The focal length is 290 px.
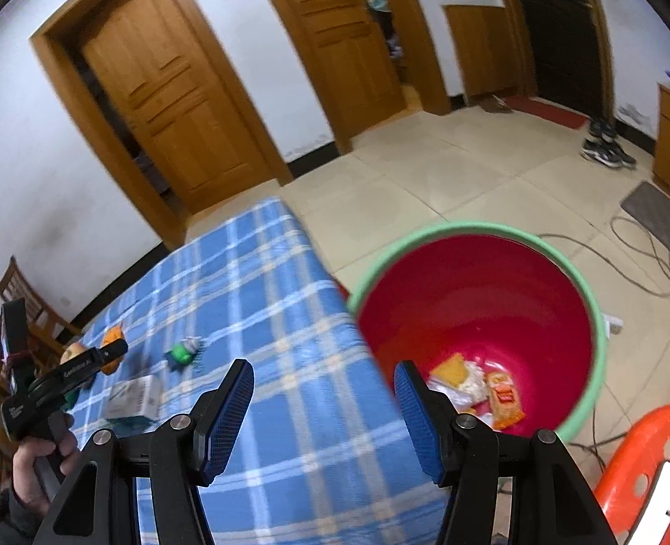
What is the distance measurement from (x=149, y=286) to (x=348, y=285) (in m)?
0.738

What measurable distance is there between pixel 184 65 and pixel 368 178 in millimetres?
1417

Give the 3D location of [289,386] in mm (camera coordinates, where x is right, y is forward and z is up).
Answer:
(-35, 209, -89)

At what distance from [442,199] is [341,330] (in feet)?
3.699

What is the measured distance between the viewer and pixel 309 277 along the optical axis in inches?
11.28

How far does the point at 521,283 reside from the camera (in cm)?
27.0

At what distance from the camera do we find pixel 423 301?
33.7 cm

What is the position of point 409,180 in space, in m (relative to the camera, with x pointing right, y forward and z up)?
(0.376, 1.371, 0.465)

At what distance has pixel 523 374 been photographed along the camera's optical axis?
337mm

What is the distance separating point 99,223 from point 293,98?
1509 mm

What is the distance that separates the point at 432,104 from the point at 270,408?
2398mm

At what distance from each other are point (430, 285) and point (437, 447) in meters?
0.276

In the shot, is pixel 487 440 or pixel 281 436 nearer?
pixel 487 440

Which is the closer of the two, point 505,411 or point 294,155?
point 505,411

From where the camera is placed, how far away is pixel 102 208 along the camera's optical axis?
4.570ft

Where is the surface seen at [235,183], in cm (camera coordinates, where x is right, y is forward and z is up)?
(-72.9, 196.0, 66.6)

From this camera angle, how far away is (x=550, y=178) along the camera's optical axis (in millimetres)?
1042

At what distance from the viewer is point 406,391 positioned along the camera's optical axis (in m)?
0.095

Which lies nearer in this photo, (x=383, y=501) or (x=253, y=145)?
(x=383, y=501)

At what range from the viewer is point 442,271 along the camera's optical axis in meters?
0.312

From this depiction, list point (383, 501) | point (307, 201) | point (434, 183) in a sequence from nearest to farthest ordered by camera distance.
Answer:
point (383, 501), point (434, 183), point (307, 201)

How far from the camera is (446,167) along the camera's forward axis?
1.348 m

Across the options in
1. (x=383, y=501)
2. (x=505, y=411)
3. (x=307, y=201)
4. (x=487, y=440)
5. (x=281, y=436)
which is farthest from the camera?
(x=307, y=201)
